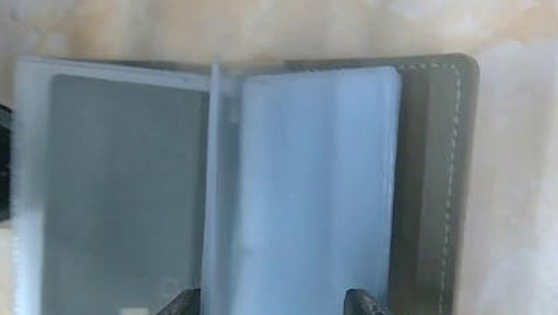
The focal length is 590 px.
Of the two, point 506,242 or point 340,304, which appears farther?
point 506,242

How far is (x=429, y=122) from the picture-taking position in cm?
18.0

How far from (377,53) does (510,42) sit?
3.9 cm

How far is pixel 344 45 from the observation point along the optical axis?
0.613 ft

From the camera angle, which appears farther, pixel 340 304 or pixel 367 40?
pixel 367 40

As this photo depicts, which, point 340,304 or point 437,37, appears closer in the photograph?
point 340,304

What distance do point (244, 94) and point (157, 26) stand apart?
0.05 m

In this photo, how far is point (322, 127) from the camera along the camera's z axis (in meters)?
0.16

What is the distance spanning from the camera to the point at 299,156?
16.1 cm

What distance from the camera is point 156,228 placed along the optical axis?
18.2cm

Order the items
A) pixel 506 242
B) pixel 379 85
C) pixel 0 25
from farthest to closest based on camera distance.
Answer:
1. pixel 0 25
2. pixel 506 242
3. pixel 379 85

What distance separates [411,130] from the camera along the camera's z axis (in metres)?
0.18

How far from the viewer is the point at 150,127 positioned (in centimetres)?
17.8

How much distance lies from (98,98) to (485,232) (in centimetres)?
12.1

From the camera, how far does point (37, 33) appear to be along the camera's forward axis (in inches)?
8.50

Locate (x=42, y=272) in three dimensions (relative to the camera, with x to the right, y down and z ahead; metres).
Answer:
(-0.072, 0.035, 0.180)

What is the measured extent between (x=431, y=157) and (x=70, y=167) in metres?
0.11

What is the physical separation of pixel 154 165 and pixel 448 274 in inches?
3.75

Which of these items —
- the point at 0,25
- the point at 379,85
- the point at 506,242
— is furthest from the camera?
the point at 0,25

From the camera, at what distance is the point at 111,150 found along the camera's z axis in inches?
7.00

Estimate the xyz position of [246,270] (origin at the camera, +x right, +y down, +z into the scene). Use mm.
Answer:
(-10, 34, 174)

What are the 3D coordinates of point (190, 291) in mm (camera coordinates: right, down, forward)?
(-21, 31, 136)

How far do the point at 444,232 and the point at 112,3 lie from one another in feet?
0.44
